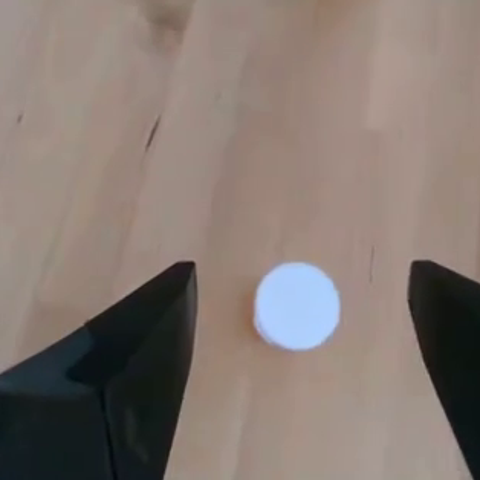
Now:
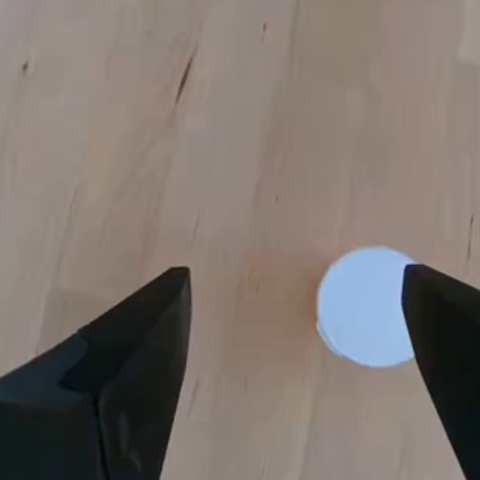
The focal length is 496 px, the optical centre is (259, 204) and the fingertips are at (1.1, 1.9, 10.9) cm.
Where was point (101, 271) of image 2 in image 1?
[77, 285]
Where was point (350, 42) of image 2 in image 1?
[283, 110]
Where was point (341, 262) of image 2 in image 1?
[272, 276]
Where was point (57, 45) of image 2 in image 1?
[47, 101]
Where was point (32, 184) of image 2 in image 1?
[21, 213]
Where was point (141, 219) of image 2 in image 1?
[112, 242]
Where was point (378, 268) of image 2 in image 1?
[307, 279]
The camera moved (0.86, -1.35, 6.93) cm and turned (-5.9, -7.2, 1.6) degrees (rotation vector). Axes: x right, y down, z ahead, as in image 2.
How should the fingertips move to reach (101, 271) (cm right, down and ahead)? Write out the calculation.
In image 1: (77, 285)
Lens distortion: small
With the camera's turn undone = (77, 285) rotated by (5.9, 7.2, -1.6) degrees = (148, 235)
Parallax in x = 148 − 101 = 47 px
Pixels from centre = 148 − 259 = -111 px
Depth = (focal length × move right − pixels from centre × move ahead) / parallax = (496 × 0.86 − (-111) × 6.93) / 47 = (426.56 − (-769.23)) / 47 = 1195.79 / 47 = 25.4 cm
Right of the camera = (x − centre x) × depth / focal length = (101 − 259) × 25.4 / 496 = -8.1 cm
Down from the camera = (y − centre y) × depth / focal length = (271 − 204) × 25.4 / 496 = 3.4 cm
Offset = (right, down, depth) − fingertips = (-8.1, 3.4, 25.4) − (1.1, 1.9, 10.9) = (-9.2, 1.5, 14.5) cm
Between the fingers? no
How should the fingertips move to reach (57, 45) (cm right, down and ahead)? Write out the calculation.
In image 1: (47, 101)
Lens distortion: small
With the camera's turn undone = (47, 101) rotated by (5.9, 7.2, -1.6) degrees = (110, 57)
Parallax in x = 110 − 57 = 53 px
Pixels from centre = 110 − 259 = -149 px
Depth = (focal length × move right − pixels from centre × move ahead) / parallax = (496 × 0.86 − (-149) × 6.93) / 53 = (426.56 − (-1032.57)) / 53 = 1459.13 / 53 = 27.5 cm
Right of the camera = (x − centre x) × depth / focal length = (57 − 259) × 27.5 / 496 = -11.2 cm
Down from the camera = (y − centre y) × depth / focal length = (45 − 204) × 27.5 / 496 = -8.8 cm
Offset = (right, down, depth) − fingertips = (-11.2, -8.8, 27.5) − (1.1, 1.9, 10.9) = (-12.3, -10.7, 16.6) cm
Between the fingers? no
